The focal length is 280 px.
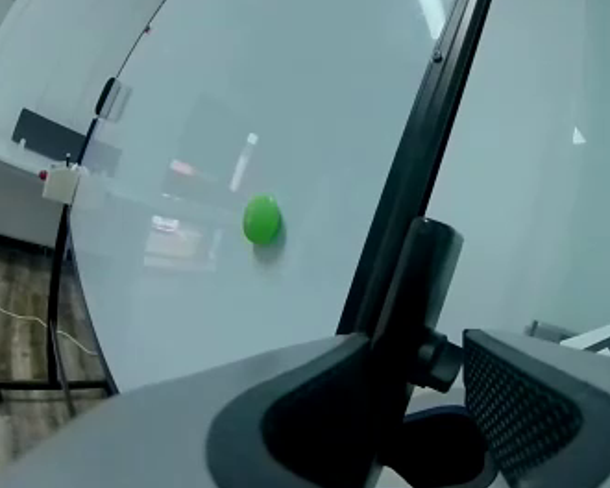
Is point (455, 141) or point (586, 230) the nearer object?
point (586, 230)

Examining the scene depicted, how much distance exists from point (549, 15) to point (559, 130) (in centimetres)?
49.3

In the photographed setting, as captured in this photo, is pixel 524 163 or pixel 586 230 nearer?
pixel 586 230

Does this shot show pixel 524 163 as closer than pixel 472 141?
Yes

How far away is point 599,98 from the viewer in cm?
40.2

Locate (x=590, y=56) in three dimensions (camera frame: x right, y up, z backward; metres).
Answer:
(0.794, 0.555, -0.407)

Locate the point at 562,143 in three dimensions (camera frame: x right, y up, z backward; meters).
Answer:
(0.664, 0.260, -0.489)

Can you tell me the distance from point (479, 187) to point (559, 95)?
38.3cm

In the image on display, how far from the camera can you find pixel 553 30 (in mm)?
490

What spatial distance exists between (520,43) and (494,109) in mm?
293

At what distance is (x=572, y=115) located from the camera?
1.530ft

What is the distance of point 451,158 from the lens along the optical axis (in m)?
0.731

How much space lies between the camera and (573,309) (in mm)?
455

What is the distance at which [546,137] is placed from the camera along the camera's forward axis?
1.722 feet

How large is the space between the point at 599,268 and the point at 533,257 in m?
0.172

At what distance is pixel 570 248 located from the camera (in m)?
0.472

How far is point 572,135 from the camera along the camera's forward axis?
0.470 meters

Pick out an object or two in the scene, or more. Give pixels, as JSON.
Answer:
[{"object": "green magnet", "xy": [263, 220]}]
